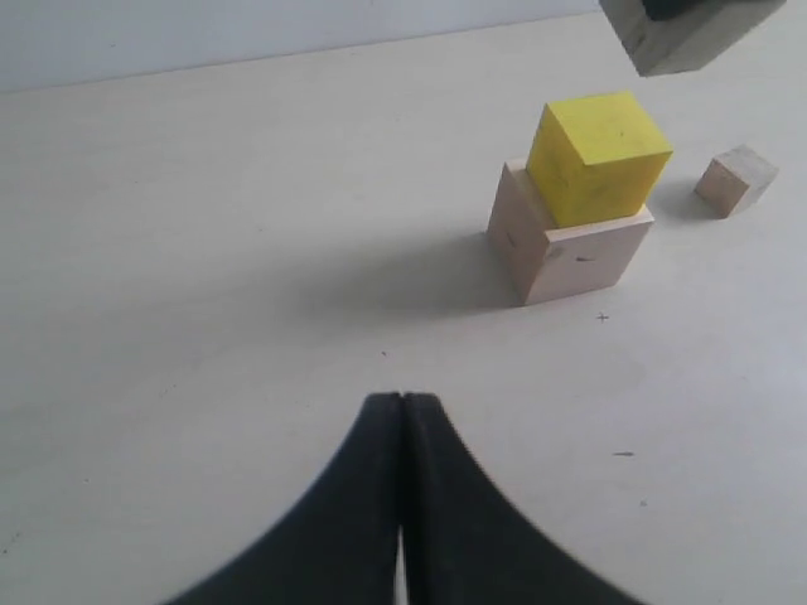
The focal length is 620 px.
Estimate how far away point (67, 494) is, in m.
0.379
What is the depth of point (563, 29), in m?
0.699
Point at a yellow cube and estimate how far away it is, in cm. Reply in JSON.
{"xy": [600, 151], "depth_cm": 37.8}
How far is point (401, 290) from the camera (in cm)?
47.8
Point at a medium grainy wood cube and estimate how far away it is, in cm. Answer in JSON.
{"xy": [738, 177], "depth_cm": 51.7}
